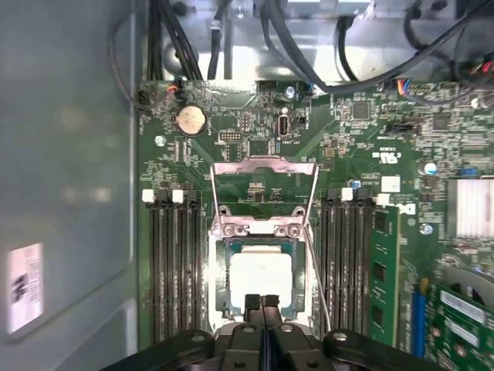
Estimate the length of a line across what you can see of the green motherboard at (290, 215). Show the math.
Real size ~ 22.6 cm
Endpoints: (139, 213), (451, 218)
Size in pixels = sqrt((451 - 139)**2 + (218 - 213)**2) = 312 px
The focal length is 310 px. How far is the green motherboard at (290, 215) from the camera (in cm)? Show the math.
Distance = focal length * real size / size in pixels = 310 * 22.6 / 312 = 22.5 cm
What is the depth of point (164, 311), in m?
0.225
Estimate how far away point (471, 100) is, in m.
0.220
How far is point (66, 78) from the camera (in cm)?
14.0
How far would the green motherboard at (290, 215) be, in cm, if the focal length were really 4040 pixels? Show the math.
Distance = focal length * real size / size in pixels = 4040 * 22.6 / 312 = 292.6 cm
